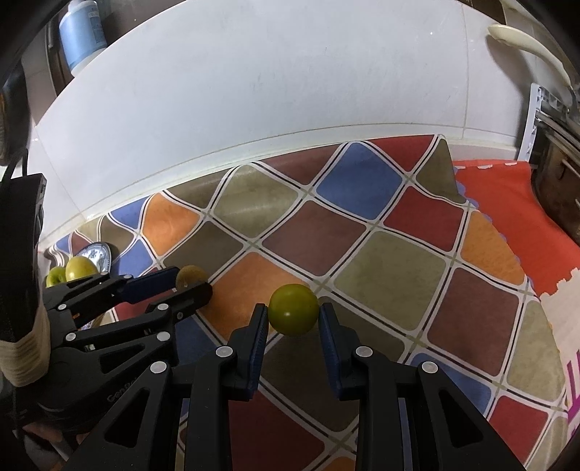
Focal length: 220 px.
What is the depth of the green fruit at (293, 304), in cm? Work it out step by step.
Real size: about 2.7 cm
Opposite edges: (293, 284), (293, 335)
Size in pixels = 335 - 284 = 51 px
Distance = focal length * real size / size in pixels = 220 * 2.7 / 51 = 11.6 cm
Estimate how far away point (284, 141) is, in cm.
21.6
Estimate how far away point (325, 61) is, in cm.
15.4
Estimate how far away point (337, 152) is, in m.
0.195
